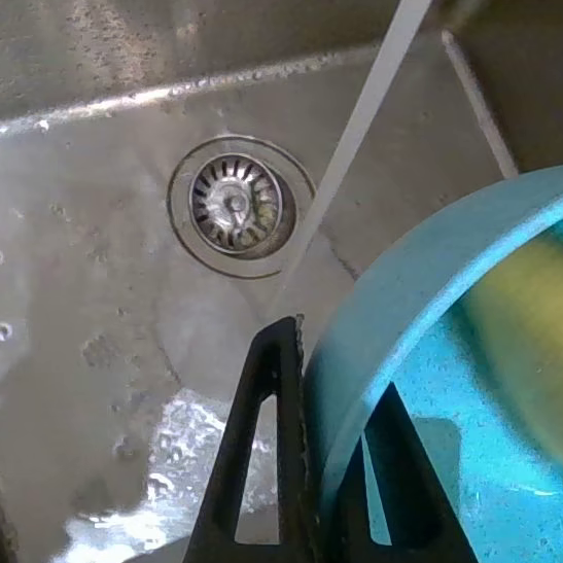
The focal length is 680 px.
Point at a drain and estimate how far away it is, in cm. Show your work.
Pixel: (241, 187)
Edges: (174, 176), (292, 229)
Span in the image = sqrt((292 - 174)^2 + (229 - 176)^2) = 129 px
Actual span: about 9.7 cm
Distance = focal length * actual span / span in the image = 680 * 9.7 / 129 = 51.1 cm
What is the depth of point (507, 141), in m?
0.55
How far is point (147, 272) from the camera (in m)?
0.48
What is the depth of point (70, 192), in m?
0.48
